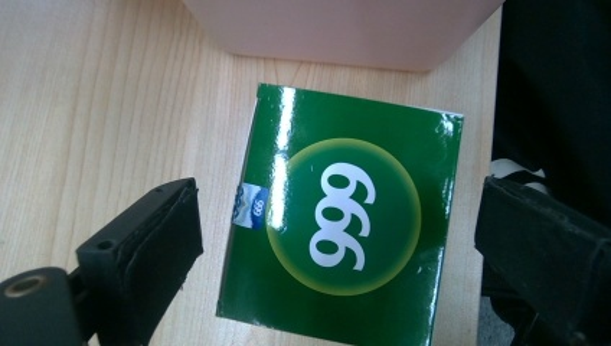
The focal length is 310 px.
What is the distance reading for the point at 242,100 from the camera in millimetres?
263

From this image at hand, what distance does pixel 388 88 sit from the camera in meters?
0.26

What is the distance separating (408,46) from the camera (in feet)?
0.73

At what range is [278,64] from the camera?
268mm

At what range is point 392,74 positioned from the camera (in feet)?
0.86

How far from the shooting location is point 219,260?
23.7 cm

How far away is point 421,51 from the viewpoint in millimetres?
227

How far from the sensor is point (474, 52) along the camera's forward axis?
0.863ft

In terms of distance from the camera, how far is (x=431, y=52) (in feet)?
0.74
